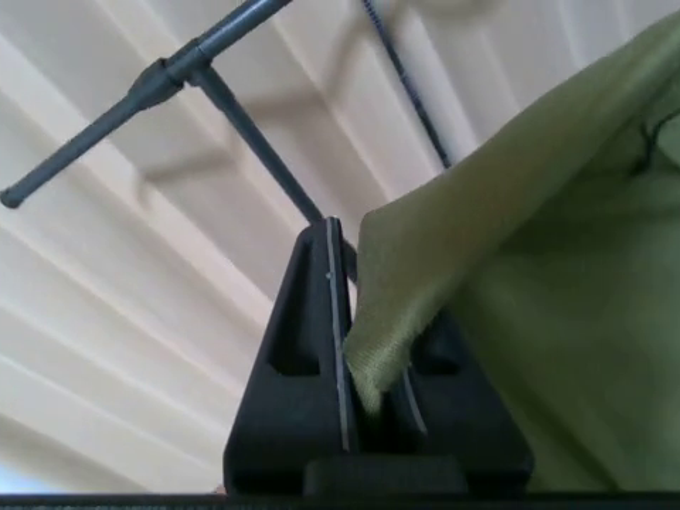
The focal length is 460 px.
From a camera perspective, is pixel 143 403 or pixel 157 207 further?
pixel 143 403

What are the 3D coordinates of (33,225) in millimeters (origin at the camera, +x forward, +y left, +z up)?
(701, 487, 46)

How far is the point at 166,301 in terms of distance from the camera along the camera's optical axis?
2.804 feet

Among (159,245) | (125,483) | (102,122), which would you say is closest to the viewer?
(102,122)

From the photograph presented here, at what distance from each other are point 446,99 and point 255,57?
25.1 cm

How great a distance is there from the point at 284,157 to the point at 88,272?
1.326 feet

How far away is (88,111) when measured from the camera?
22.21 inches

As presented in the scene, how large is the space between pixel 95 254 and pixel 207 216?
0.218 m

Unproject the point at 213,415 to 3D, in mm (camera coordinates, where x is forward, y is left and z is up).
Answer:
(1127, 317, -397)

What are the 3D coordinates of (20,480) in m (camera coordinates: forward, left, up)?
(1.106, 0.805, -0.569)

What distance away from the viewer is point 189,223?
0.712 m

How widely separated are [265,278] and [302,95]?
321mm

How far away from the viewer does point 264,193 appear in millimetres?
753

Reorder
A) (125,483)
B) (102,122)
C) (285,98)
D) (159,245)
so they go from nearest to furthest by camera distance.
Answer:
(102,122) < (285,98) < (159,245) < (125,483)

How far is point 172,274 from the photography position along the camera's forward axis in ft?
2.737

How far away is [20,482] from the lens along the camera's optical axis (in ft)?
3.627

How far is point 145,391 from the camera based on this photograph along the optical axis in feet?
3.401

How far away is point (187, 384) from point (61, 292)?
1.148 ft

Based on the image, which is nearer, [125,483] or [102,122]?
[102,122]

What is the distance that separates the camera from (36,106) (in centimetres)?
58.0

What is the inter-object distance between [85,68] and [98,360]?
2.100 ft

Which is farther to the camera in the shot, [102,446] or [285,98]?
[102,446]

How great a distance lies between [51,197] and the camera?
688 mm
